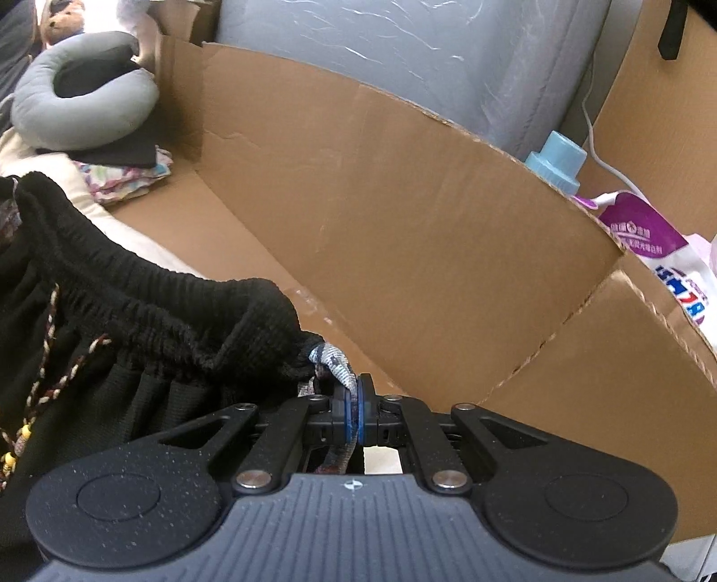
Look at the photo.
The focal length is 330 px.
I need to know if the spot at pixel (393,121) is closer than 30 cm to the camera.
yes
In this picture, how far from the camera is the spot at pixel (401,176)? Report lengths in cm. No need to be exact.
22
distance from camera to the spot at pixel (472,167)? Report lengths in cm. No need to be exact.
18
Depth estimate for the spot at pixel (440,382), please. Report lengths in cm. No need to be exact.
27
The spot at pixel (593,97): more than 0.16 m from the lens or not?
yes
